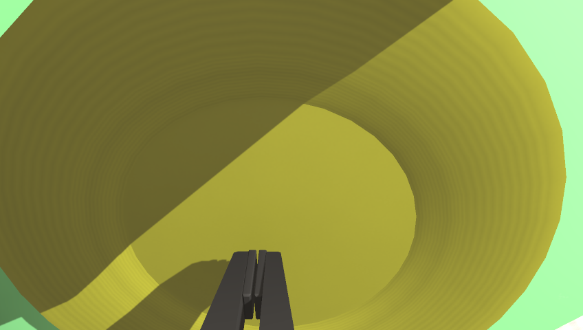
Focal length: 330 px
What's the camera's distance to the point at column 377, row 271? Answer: About 121 millimeters
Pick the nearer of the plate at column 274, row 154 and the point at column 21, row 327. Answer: The plate at column 274, row 154
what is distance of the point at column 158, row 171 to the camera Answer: About 101 millimeters
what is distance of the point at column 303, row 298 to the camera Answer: About 129 millimeters
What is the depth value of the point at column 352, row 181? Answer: About 102 millimeters
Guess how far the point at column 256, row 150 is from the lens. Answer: About 97 millimeters
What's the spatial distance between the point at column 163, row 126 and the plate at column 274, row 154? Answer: About 32 millimeters
